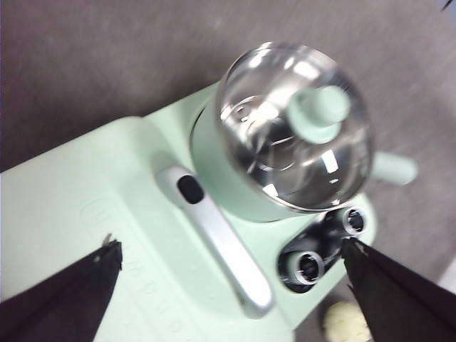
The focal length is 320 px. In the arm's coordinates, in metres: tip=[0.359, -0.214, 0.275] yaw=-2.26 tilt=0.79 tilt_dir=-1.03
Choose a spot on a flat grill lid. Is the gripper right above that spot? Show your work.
Flat grill lid: pixel (64, 214)
Where the gripper would land: (172, 276)
Gap right in the picture ≈ -0.085 m
Gap up in the picture ≈ 0.044 m
Picture right, in the arm's axes = (cos(yaw), sin(yaw)) = (cos(-2.26), sin(-2.26)) = (-0.636, -0.772)
Picture up, in the arm's axes = (-sin(yaw), cos(yaw)) = (0.772, -0.636)
Move = gap right × picture right + gap up × picture up = -0.085 × (-0.636, -0.772) + 0.044 × (0.772, -0.636) = (0.088, 0.038) m
New position = tip + move = (0.359, -0.214) + (0.088, 0.038) = (0.447, -0.176) m
Distance to move = √(0.088² + 0.038²) = 0.096 m
Lined up (within 0.02 m)? 0.096 ≥ 0.02, so no
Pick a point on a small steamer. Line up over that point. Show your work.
Small steamer: pixel (293, 135)
Where the gripper would land: (172, 276)
Gap right in the picture ≈ 0.084 m
Gap up in the picture ≈ 0.111 m
Picture right, in the arm's axes = (cos(yaw), sin(yaw)) = (cos(-2.26), sin(-2.26)) = (-0.636, -0.772)
Picture up, in the arm's axes = (-sin(yaw), cos(yaw)) = (0.772, -0.636)
Move = gap right × picture right + gap up × picture up = 0.084 × (-0.636, -0.772) + 0.111 × (0.772, -0.636) = (0.032, -0.135) m
New position = tip + move = (0.359, -0.214) + (0.032, -0.135) = (0.391, -0.349) m
Distance to move = √(0.032² + (-0.135)²) = 0.139 m
Already lined up (within 0.02 m)? 0.139 ≥ 0.02, so no
